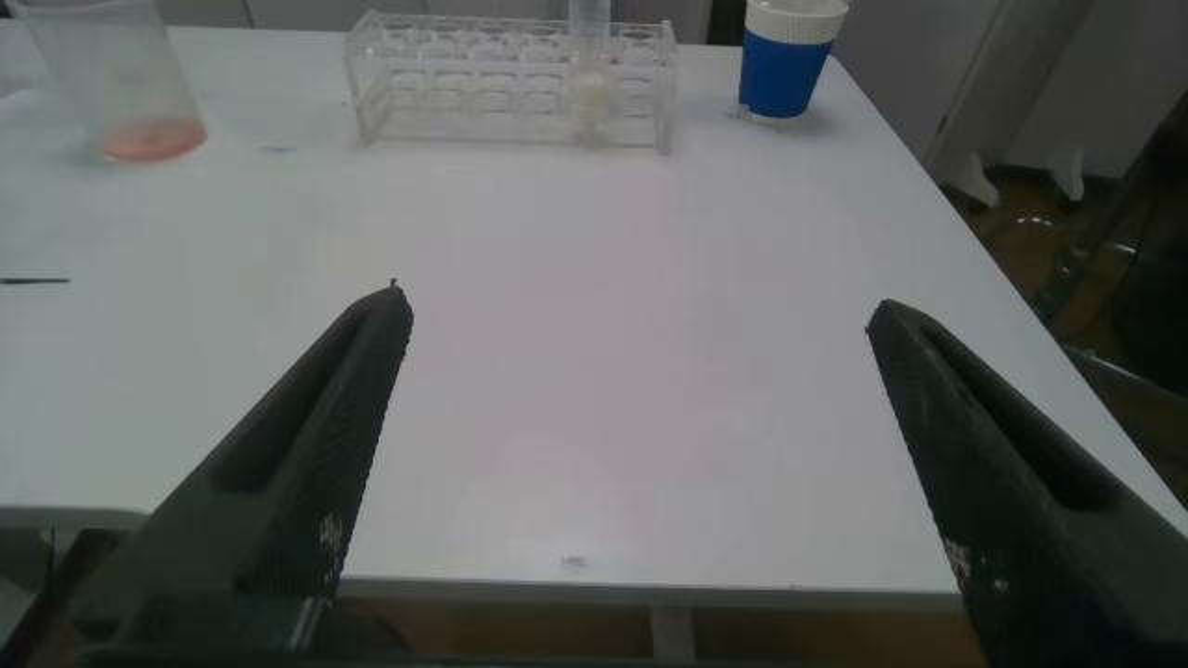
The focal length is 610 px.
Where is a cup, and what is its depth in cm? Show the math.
Pixel: (793, 26)
Edge pixels: (742, 56), (822, 63)
Apparent span = √((822 − 742)² + (63 − 56)²) = 80 px
Actual span ≈ 6.2 cm
Depth = focal length × actual span / apparent span = 610 × 6.2 / 80 = 47.3 cm
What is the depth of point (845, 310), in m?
0.342
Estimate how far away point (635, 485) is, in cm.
25.8
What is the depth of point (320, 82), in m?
0.540
